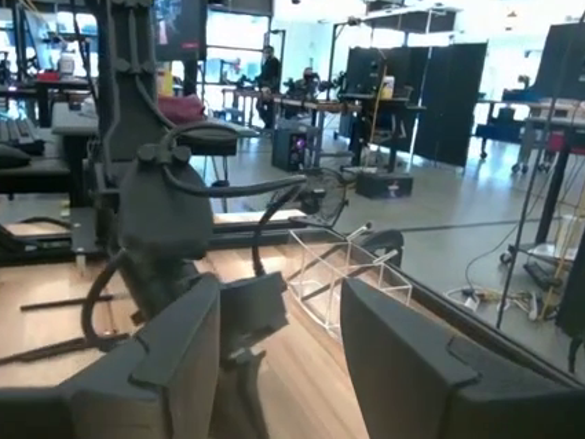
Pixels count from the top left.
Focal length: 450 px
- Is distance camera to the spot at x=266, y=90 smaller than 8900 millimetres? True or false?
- True
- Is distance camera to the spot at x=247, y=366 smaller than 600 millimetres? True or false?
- True
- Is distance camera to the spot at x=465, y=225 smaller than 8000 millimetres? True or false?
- True
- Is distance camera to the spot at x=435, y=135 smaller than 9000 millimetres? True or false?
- True
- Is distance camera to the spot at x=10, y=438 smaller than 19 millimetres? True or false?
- False
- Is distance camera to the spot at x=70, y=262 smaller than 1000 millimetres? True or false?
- True
